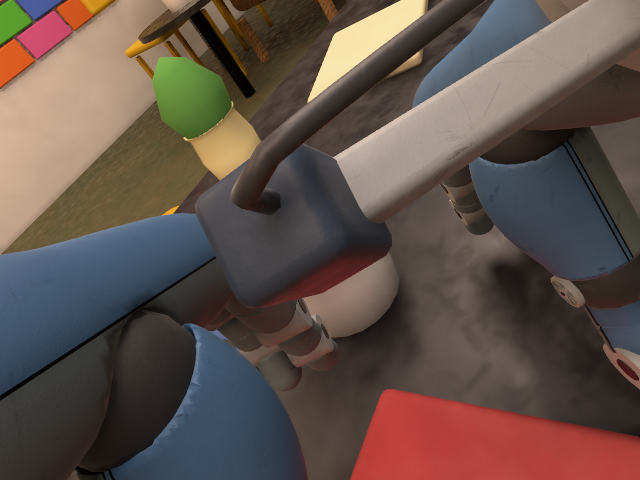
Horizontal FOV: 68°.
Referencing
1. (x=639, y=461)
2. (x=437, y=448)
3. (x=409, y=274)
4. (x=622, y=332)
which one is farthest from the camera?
(x=409, y=274)

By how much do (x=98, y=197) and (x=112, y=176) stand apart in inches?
8.42

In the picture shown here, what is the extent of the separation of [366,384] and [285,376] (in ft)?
0.304

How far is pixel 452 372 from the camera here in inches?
13.60

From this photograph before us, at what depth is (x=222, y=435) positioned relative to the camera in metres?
0.110

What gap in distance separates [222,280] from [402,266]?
30.2 centimetres

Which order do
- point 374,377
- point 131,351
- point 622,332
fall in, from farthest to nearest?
point 374,377
point 622,332
point 131,351

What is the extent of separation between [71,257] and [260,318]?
130mm

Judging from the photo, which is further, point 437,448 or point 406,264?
point 406,264

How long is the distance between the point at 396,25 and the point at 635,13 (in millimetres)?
807

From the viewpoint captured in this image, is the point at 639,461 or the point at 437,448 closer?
the point at 639,461

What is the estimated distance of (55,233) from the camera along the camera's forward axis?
2755mm

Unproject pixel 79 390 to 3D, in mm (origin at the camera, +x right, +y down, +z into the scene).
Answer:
(-45, 28, 90)

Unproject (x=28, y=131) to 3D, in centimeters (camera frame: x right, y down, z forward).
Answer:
(-194.5, -72.4, 316.8)

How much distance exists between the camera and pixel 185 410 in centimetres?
10.7

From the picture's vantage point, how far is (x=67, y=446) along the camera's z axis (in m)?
0.086

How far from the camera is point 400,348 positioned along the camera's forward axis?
0.383 m

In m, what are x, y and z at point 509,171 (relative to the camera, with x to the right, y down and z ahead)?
(0.071, -0.026, 0.179)

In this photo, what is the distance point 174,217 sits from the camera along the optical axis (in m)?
0.168

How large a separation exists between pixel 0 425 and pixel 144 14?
14.224 ft

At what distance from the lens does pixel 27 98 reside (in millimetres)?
3162

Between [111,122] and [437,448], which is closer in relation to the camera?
[437,448]

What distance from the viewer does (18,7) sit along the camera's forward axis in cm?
309.8
